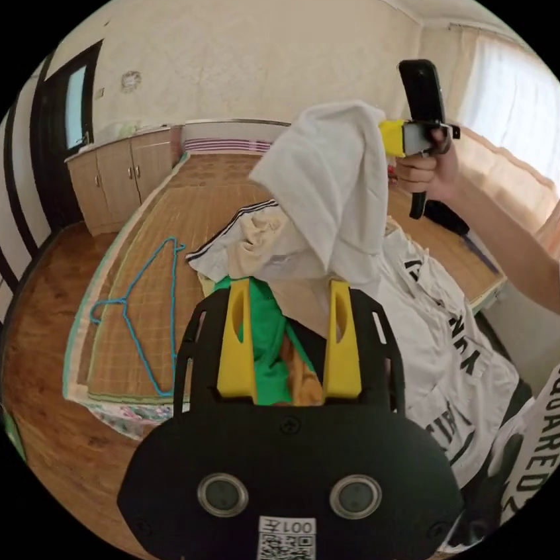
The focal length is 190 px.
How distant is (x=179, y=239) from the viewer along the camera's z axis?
51.0 cm

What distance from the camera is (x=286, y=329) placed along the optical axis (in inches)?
10.82

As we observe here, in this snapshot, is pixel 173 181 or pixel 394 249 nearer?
pixel 394 249

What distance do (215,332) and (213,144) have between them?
183.3 centimetres

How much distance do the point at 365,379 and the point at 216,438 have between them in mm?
57

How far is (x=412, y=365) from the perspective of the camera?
25.4cm

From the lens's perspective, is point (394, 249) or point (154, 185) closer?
point (394, 249)

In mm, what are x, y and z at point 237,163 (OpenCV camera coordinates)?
(-326, -847, 1199)

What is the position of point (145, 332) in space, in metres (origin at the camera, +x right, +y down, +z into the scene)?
(-0.267, 0.102, 0.307)

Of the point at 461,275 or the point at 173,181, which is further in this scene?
the point at 173,181

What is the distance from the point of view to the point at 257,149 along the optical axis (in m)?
1.471

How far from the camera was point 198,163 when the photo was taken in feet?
3.825

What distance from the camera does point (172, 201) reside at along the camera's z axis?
27.53 inches

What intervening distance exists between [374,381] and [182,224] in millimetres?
674

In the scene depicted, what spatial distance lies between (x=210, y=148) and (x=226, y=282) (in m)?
1.606

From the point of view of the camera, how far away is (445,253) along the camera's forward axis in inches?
28.08

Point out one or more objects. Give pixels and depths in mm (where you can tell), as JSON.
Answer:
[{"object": "white short sleeve", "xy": [331, 183]}, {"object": "green garment", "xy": [265, 343], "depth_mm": 246}, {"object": "bamboo mat", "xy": [191, 203], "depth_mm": 691}, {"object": "blue hanger", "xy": [139, 303]}]

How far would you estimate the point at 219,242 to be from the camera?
43.1 cm
